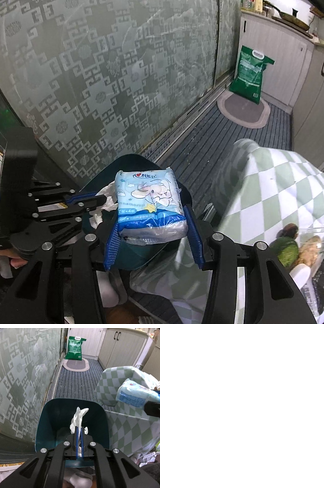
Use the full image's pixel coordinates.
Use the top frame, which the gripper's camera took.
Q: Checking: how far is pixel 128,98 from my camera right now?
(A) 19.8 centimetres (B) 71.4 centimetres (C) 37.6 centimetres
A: C
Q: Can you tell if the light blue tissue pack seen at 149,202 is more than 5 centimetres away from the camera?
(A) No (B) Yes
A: B
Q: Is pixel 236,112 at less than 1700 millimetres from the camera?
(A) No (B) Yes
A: B
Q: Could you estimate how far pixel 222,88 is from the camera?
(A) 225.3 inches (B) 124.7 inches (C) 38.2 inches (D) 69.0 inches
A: C
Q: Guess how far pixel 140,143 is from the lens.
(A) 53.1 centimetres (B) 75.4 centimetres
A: A
